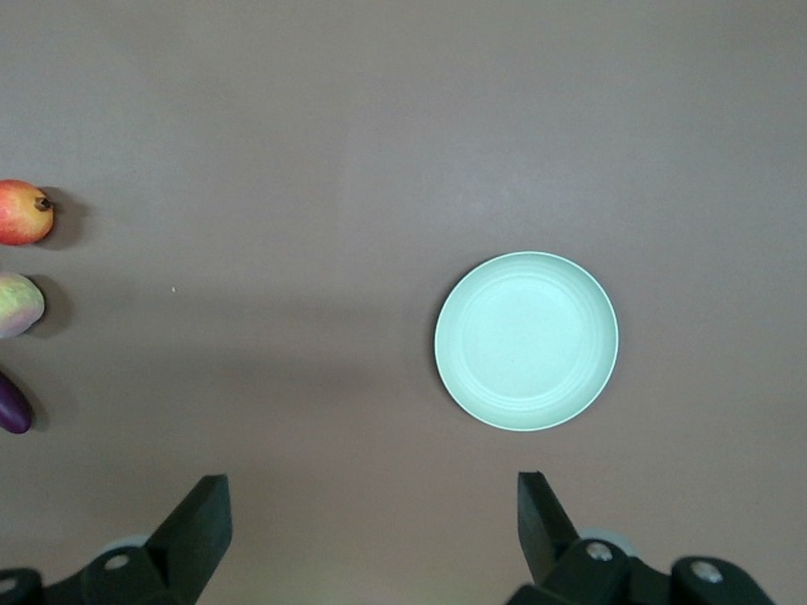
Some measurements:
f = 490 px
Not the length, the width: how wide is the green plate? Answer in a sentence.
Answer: I'd put it at 22.7 cm.
